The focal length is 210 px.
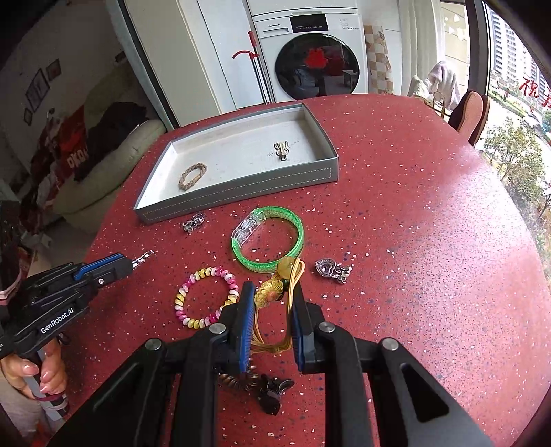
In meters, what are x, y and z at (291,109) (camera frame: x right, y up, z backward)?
(0.043, 0.246, -0.363)

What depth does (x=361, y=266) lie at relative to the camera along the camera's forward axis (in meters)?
0.185

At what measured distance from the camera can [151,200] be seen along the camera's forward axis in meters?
0.313

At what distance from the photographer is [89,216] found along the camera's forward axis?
1.011 metres

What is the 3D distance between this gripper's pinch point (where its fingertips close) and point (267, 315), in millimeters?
62

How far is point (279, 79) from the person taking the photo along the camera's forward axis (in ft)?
3.324

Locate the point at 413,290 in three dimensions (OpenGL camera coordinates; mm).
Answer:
(132, -51, -157)

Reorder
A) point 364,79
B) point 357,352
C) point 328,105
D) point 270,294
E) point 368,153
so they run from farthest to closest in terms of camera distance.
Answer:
point 364,79
point 328,105
point 368,153
point 270,294
point 357,352

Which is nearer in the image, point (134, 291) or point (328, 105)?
point (134, 291)

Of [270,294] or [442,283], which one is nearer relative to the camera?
[270,294]

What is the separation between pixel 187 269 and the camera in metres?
0.229

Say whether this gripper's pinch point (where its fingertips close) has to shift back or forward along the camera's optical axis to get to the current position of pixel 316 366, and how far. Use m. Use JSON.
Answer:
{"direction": "back", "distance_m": 0.067}

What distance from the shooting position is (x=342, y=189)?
246mm

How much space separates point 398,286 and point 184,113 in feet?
3.989

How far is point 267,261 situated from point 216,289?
60 mm

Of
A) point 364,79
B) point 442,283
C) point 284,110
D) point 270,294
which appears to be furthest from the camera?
point 364,79

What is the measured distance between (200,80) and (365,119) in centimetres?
87.8

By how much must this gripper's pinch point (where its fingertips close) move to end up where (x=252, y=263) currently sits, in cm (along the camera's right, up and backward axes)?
(-1.7, 0.9, -7.1)

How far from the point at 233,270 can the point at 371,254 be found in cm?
14.0

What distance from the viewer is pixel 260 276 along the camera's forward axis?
20.4 cm

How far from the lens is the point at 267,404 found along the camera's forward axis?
0.121 metres

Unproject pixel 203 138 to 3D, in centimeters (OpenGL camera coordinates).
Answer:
(-13.8, 20.3, -39.6)

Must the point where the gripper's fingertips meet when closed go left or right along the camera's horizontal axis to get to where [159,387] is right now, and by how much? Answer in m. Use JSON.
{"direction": "left", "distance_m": 0.036}

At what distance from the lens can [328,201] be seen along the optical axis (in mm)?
240

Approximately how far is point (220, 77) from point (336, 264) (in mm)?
1291

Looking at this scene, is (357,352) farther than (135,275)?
No

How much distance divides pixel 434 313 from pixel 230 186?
0.260 m
